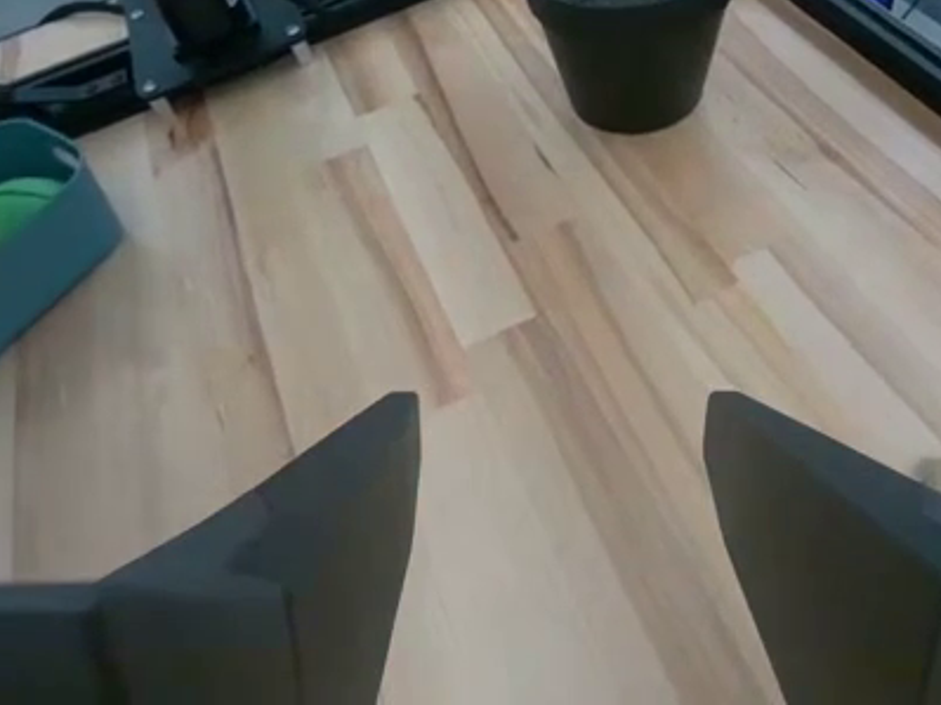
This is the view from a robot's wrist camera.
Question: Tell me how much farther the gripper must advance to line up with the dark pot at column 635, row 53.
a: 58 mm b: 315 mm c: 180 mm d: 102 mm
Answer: b

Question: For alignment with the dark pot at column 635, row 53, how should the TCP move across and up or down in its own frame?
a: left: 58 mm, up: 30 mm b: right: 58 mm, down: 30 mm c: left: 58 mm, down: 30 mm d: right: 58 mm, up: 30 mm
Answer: d

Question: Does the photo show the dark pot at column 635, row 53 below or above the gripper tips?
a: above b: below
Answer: a

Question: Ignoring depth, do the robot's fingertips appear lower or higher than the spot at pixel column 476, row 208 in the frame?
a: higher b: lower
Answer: b

